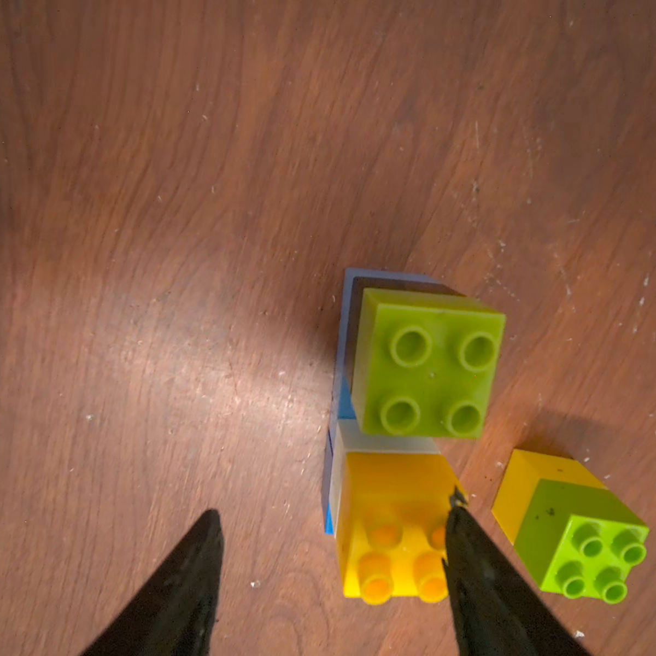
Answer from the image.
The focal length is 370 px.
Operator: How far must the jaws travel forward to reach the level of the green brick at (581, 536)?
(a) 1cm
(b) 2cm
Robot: b
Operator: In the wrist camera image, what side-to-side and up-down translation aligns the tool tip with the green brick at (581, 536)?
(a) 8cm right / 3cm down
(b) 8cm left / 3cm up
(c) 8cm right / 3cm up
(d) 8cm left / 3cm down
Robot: a
